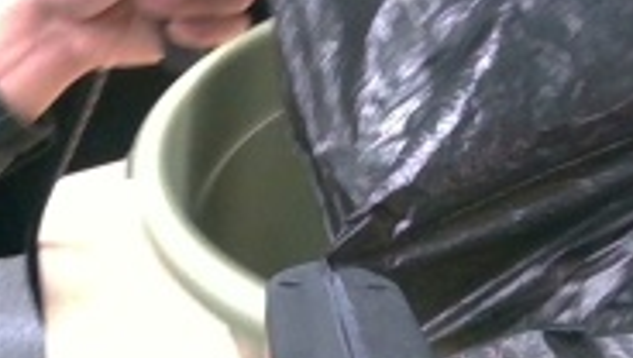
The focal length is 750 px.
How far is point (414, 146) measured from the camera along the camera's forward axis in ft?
0.542

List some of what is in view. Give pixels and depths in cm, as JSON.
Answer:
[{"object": "bin", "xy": [211, 184], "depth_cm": 24.1}, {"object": "bag", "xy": [624, 132], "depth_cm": 16.1}]

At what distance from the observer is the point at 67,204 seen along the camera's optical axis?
568mm

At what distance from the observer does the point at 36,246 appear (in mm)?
525

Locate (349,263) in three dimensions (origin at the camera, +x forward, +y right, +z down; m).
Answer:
(0.153, 0.006, 0.018)

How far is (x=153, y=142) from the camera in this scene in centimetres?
20.5

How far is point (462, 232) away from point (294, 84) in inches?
2.25

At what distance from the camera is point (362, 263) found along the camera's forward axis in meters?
0.153

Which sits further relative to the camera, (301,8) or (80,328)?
(80,328)

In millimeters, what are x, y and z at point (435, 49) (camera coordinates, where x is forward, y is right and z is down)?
(180, 27, -29)

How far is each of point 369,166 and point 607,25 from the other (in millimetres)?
62

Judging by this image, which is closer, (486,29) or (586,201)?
(586,201)

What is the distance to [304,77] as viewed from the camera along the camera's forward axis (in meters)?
0.183

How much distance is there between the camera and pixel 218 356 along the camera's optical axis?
0.413m

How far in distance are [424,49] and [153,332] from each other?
30.6cm

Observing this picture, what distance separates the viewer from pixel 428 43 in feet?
0.595

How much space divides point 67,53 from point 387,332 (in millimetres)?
339

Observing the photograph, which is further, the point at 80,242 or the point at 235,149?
the point at 80,242
